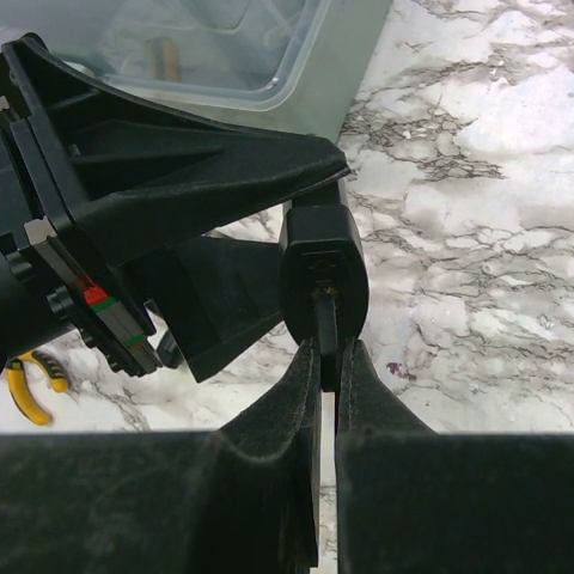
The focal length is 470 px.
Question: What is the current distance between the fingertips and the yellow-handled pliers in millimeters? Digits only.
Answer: 439

